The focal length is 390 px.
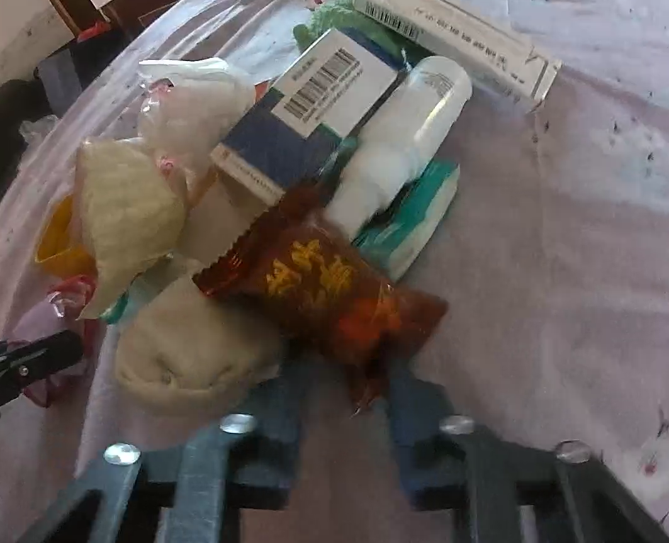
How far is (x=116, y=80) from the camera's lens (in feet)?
1.490

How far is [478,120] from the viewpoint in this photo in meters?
0.177

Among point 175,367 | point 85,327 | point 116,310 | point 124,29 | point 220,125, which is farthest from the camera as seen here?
point 124,29

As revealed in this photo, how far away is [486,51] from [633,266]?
12.6 cm

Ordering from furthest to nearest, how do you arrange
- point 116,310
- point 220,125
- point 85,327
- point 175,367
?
point 85,327, point 116,310, point 220,125, point 175,367

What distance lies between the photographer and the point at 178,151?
0.124 m

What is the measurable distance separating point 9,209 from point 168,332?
0.467 meters

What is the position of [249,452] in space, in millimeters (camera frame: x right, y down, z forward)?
(-18, 39, 75)

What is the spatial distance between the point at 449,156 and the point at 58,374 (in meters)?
0.228

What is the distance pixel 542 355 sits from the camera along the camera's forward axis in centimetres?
11.4

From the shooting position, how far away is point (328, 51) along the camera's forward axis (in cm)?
13.4

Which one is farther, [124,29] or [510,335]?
[124,29]

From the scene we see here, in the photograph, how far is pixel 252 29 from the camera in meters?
0.355

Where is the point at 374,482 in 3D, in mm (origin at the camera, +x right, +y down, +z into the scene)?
(13, 69, 112)

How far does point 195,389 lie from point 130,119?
0.992 ft

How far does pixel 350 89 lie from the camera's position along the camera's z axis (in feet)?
0.446

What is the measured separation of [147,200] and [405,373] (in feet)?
0.319

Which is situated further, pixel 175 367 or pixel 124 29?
pixel 124 29

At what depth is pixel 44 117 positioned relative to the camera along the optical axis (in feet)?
3.000

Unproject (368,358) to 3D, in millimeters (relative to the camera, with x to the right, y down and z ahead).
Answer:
(10, 26, 112)

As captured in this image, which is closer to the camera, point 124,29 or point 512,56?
point 512,56

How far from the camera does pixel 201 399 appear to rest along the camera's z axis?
0.108 metres

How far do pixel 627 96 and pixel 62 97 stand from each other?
1369 millimetres
